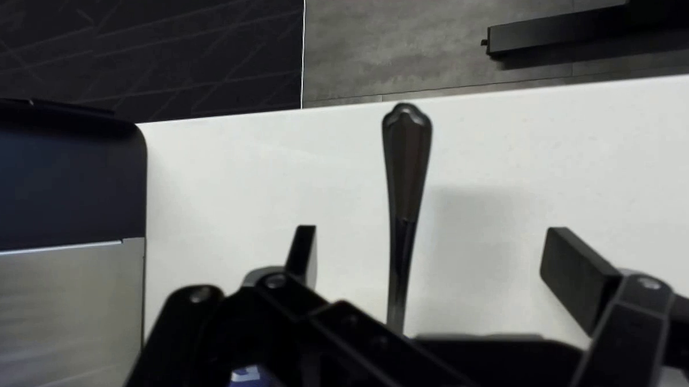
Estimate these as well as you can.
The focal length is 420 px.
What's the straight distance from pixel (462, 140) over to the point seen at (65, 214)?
around 9.1 inches
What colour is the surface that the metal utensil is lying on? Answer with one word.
White
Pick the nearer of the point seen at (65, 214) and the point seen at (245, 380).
the point seen at (245, 380)
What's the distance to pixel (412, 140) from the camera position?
around 5.4 inches
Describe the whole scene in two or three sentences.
A piece of metal cutlery lies with its handle showing on a white surface, between the black fingers of a gripper that hides its other end. At the left edge is an object with a black upper part and a silvery lower part. Beyond the white surface there are dark and grey areas, with a black bar at the upper right.
